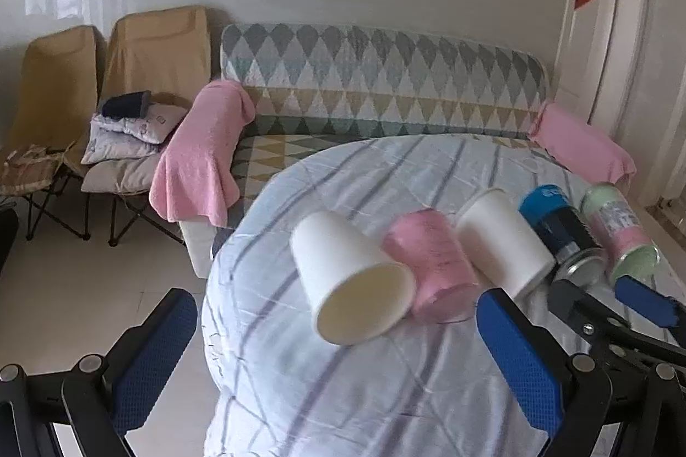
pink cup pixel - (430, 266)
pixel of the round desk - (397, 409)
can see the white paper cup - YES
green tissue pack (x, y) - No green tissue pack visible
